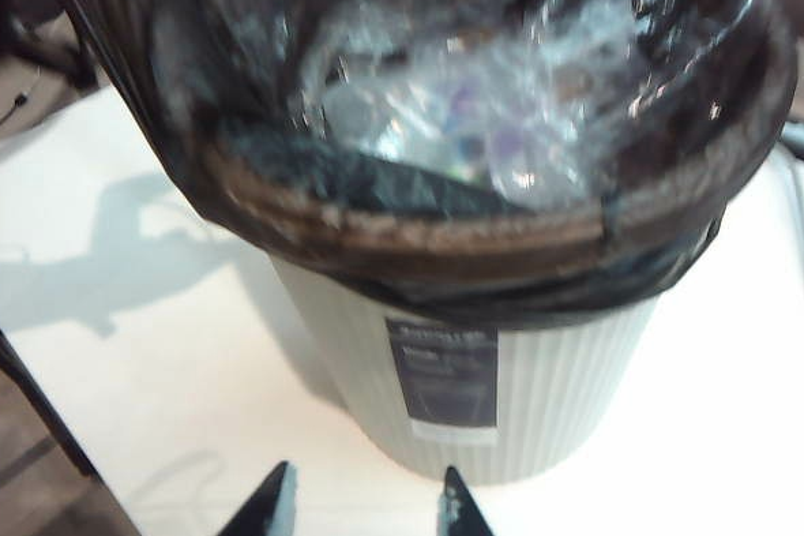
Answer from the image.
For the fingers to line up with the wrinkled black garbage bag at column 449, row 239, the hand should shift 15 millimetres right.
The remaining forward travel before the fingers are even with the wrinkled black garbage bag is 83 millimetres.
